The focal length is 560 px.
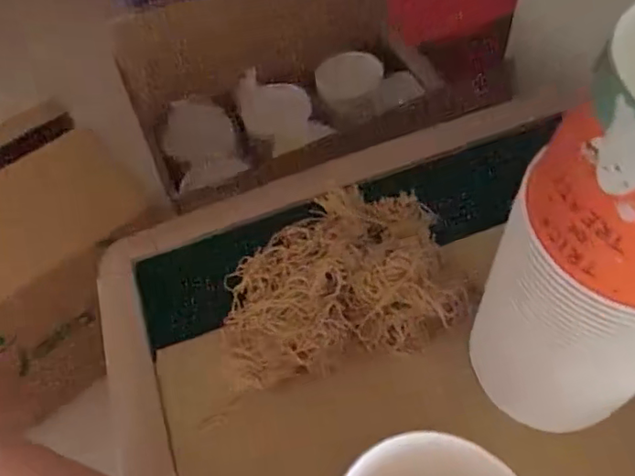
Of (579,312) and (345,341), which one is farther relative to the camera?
(345,341)

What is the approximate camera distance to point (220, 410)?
0.625m

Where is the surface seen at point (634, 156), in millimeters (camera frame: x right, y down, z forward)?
(163, -42, 289)

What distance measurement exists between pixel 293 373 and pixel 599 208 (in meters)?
0.400

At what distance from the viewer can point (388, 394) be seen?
2.115 ft

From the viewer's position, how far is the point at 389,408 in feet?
2.123

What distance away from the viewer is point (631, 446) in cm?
59.1

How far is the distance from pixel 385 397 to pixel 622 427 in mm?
252

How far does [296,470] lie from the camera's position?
0.630 m

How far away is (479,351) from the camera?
1.845ft

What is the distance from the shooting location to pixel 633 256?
0.323 m

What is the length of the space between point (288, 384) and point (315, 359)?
0.139ft

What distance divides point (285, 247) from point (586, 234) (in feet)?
1.353

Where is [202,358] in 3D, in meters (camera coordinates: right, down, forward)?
(-0.130, 0.137, 0.640)

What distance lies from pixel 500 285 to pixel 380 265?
154 millimetres

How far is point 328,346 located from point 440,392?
0.462ft

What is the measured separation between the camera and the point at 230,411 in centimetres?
62.7

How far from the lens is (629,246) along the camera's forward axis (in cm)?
32.0

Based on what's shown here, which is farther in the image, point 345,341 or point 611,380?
point 345,341

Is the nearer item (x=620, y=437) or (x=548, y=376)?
(x=548, y=376)

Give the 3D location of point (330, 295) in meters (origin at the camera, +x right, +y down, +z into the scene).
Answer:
(0.015, 0.065, 0.642)
